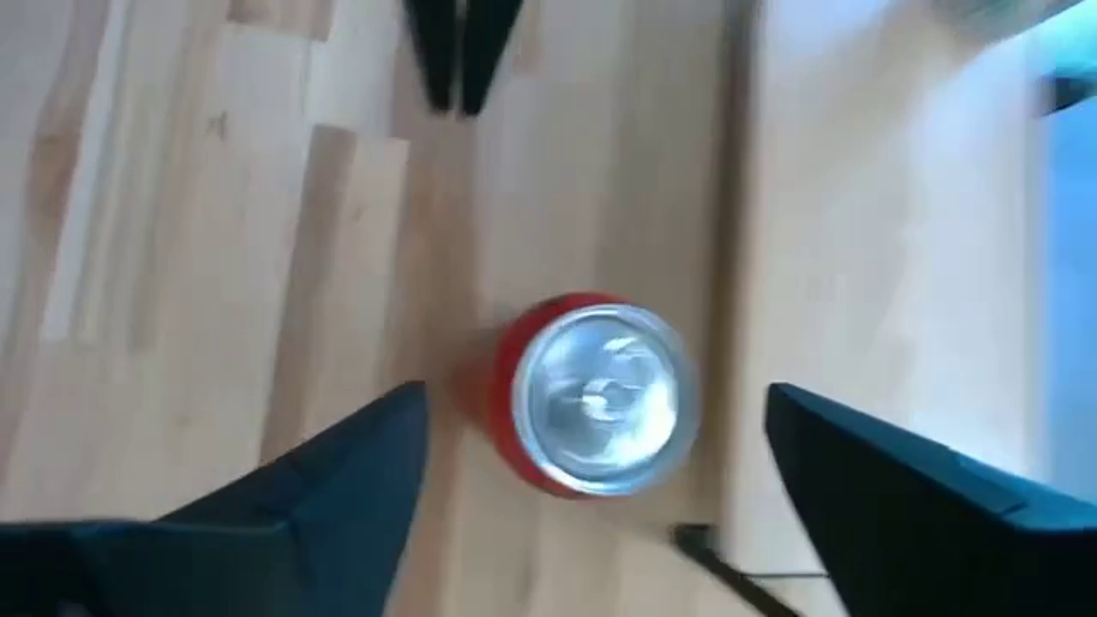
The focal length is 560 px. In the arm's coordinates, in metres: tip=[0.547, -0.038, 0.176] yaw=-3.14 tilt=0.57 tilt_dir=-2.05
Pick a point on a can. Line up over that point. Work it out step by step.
Can: at (580, 401)
Spot straight below the gripper: (546, 400)
Offset right in the picture ≈ 0.010 m
Offset up in the picture ≈ 0.000 m
Picture right, in the arm's axes = (cos(yaw), sin(yaw)) = (cos(-3.14), sin(-3.14)) = (-1.000, -0.002)
Picture up, in the arm's axes = (-sin(yaw), cos(yaw)) = (0.002, -1.000)
Move = offset right × picture right + offset up × picture up = 0.010 × (-1.000, -0.002) + 0.000 × (0.002, -1.000) = (-0.010, 0.000) m
New position = tip + move = (0.547, -0.038) + (-0.010, 0.000) = (0.537, -0.038) m
Distance to move = √((-0.010)² + 0.000²) = 0.010 m
Lined up before moving (within 0.02 m)? 0.010 < 0.02, so yes
